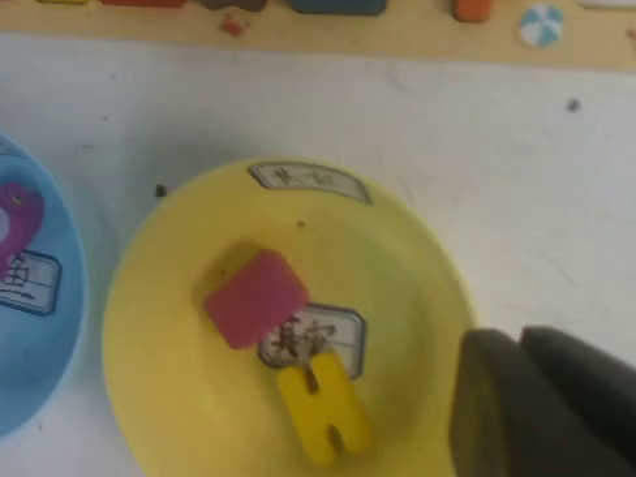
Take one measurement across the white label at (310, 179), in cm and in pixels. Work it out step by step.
Actual size ≈ 3.7 cm
Edge pixels: (249, 169), (365, 188)
Apparent size = √((365 − 249)² + (188 − 169)²) = 118 px
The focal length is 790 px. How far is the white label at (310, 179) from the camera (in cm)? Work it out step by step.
Distance = focal length × actual size / apparent size = 790 × 3.7 / 118 = 24.8 cm
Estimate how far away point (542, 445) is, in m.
0.08
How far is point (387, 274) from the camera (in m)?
0.27
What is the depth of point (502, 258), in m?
0.26
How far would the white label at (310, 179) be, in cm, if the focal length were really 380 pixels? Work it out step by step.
Distance = focal length × actual size / apparent size = 380 × 3.7 / 118 = 11.9 cm
